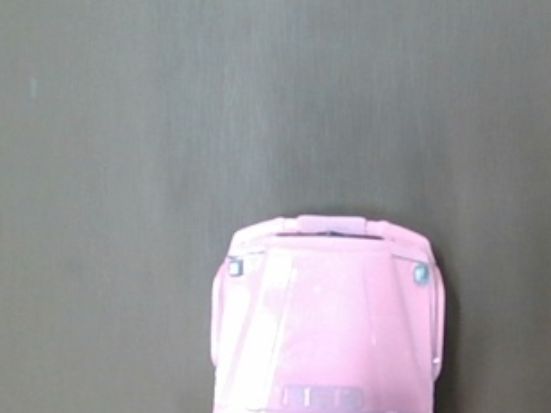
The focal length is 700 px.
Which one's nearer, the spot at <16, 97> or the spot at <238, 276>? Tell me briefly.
It looks like the spot at <238, 276> is nearer.
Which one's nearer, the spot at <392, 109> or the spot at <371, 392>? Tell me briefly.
It looks like the spot at <371, 392> is nearer.
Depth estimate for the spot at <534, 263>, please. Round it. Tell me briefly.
Estimated at 16 cm.
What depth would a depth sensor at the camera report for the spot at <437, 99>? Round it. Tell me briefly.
17 cm.
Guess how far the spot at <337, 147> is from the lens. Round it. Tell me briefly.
Looks like 17 cm.
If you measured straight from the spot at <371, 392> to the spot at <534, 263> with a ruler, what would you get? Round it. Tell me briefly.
About 6 cm, straight-line.
